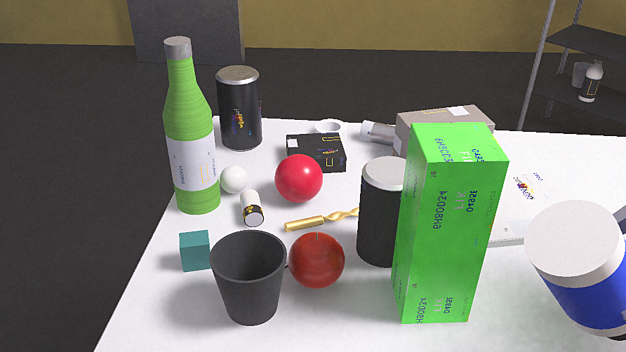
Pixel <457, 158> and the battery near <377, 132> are 0.403 m apart.
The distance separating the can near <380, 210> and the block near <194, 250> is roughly 0.216 m.
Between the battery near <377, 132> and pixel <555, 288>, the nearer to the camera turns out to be pixel <555, 288>.
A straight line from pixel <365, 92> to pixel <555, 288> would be 2.505 m long.
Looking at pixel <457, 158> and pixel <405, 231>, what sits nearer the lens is pixel <457, 158>.
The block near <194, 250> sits 0.614 m from the camera.
